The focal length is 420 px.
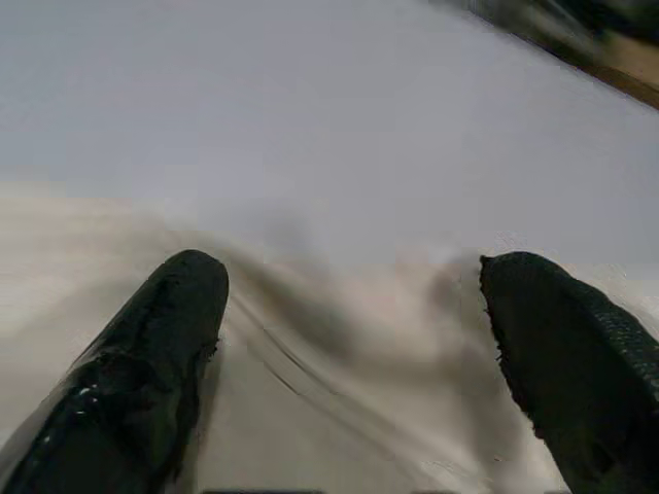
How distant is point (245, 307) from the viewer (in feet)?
0.389

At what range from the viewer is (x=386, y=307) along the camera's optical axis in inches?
5.02

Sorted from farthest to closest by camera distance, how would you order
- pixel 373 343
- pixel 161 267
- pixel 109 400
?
pixel 373 343 → pixel 161 267 → pixel 109 400

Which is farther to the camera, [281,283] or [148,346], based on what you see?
[281,283]

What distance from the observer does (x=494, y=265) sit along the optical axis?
10.0cm

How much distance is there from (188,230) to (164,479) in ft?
0.259

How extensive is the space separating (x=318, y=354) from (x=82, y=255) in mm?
70

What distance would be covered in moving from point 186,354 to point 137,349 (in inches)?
0.42

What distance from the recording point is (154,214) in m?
0.131

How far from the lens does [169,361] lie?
6.7cm

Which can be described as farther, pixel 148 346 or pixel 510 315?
pixel 510 315

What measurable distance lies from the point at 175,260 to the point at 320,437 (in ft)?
0.175

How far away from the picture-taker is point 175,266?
87 mm

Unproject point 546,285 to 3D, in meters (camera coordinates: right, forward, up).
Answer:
(0.043, 0.082, -0.009)

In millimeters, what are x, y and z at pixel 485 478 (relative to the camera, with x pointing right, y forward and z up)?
(38, 99, -57)

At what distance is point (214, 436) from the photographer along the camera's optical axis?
9.2cm

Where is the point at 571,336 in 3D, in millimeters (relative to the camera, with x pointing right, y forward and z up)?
(42, 72, -16)

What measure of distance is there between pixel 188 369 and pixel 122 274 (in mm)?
54

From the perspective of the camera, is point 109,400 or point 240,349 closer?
point 109,400

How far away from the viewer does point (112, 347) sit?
0.063m

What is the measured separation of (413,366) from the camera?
11.5 cm

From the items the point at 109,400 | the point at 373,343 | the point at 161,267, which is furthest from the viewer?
the point at 373,343
